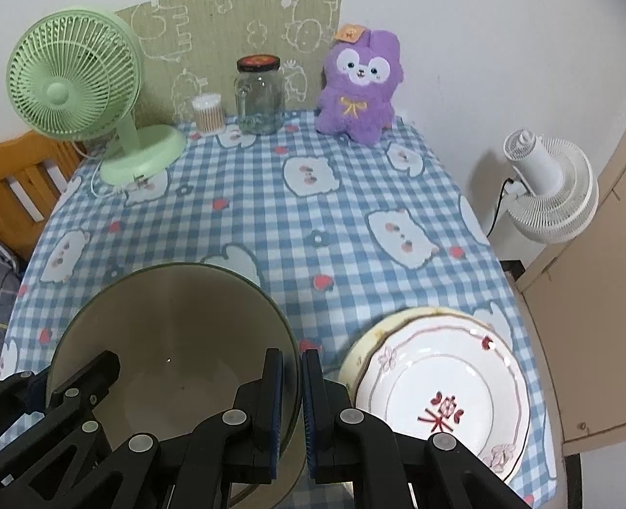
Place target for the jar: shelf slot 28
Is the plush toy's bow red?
No, the bow on the purple plush toy is yellow.
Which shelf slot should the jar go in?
The jar should go in shelf slot 28.
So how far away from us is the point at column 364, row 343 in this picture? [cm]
24.8 cm, roughly.
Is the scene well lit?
Yes, the scene is lit well enough to see the objects clearly.
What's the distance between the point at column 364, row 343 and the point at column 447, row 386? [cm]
Best guess: 9.3 cm.
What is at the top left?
It is a light green electric fan.
